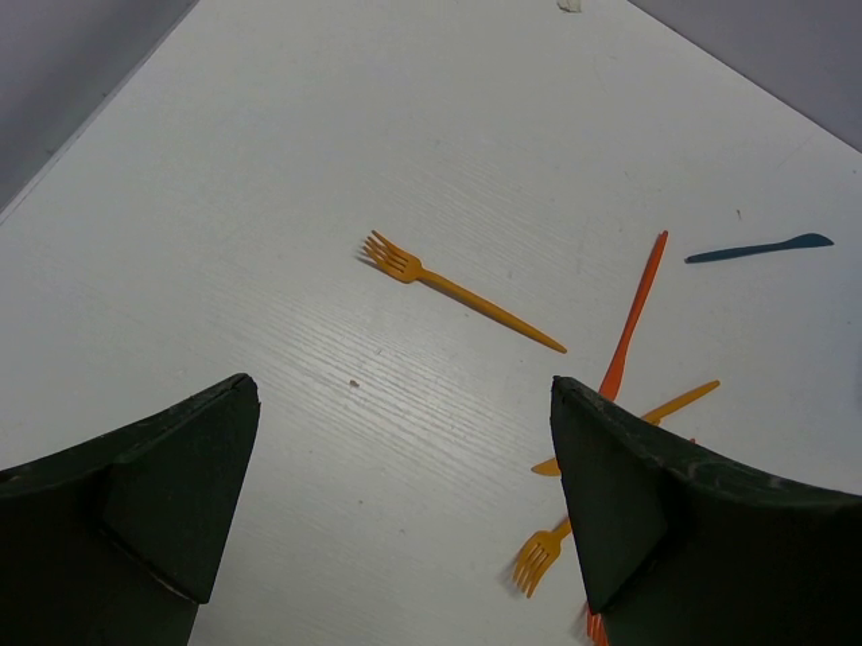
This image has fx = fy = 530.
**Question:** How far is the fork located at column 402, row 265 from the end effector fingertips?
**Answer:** roughly 0.26 meters

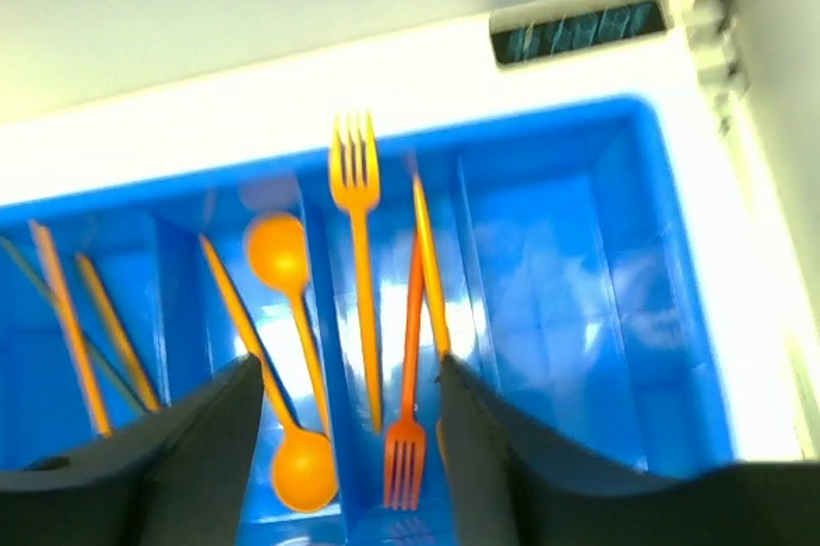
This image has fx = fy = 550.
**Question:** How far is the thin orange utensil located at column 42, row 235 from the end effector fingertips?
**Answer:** roughly 0.21 meters

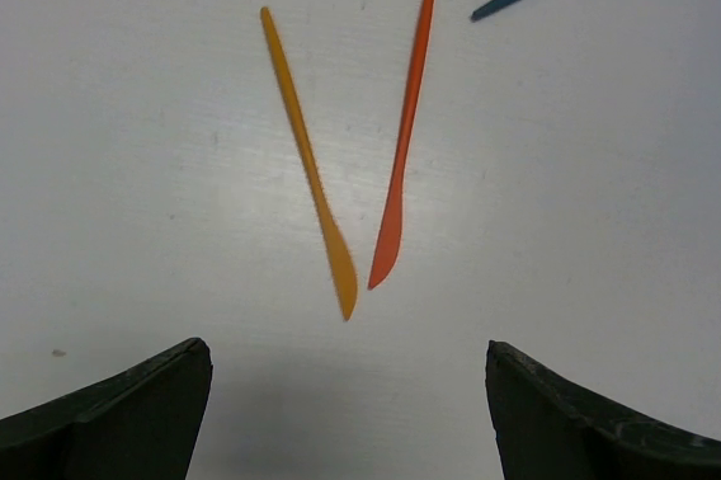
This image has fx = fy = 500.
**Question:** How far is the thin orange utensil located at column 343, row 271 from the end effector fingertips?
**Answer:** roughly 0.16 meters

